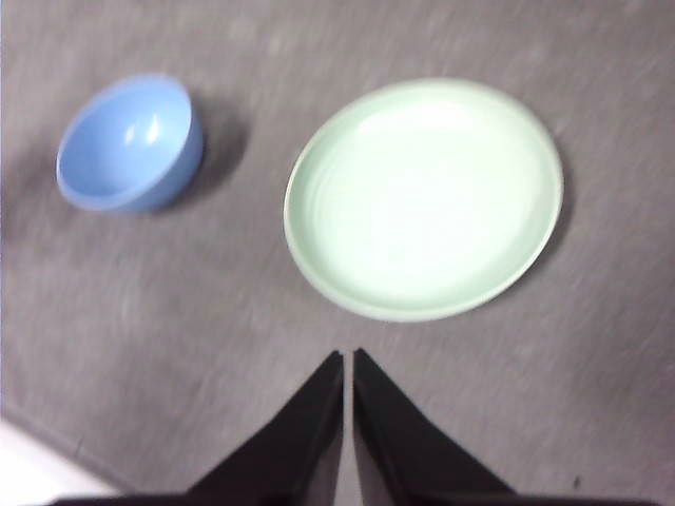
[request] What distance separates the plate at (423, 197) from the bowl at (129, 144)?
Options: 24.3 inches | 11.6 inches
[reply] 11.6 inches
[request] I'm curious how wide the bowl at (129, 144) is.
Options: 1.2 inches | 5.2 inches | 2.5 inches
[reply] 5.2 inches
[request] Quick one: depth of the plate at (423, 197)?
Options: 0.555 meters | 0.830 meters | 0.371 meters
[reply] 0.371 meters
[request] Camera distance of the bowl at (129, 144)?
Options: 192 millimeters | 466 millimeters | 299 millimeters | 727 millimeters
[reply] 466 millimeters
